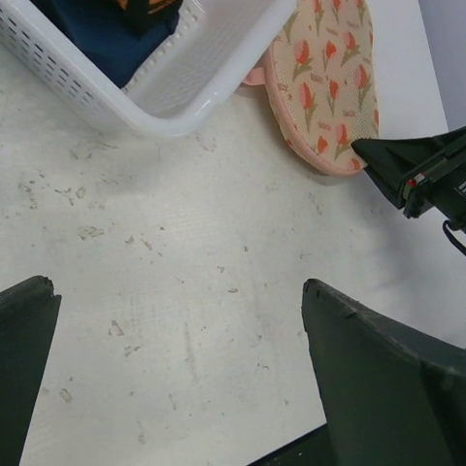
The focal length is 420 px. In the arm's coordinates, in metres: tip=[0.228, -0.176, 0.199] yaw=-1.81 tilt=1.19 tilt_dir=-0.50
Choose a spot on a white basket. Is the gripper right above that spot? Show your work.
White basket: at (194, 70)
Where the gripper would land: (40, 309)
Error right in the picture ~ 0.085 m
Error up in the picture ~ 0.188 m
Picture right, in the arm's axes = (cos(yaw), sin(yaw)) = (cos(-1.81), sin(-1.81)) = (-0.237, -0.972)
Picture up, in the arm's axes = (-sin(yaw), cos(yaw)) = (0.972, -0.237)
Move = error right * picture right + error up * picture up = 0.085 * (-0.237, -0.972) + 0.188 * (0.972, -0.237) = (0.163, -0.127) m
Goal = tip + move = (0.228, -0.176) + (0.163, -0.127) = (0.391, -0.303) m
Length of the move = sqrt(0.163**2 + (-0.127)**2) = 0.207 m
Lined up (within 0.02 m)? 0.207 >= 0.02, so no
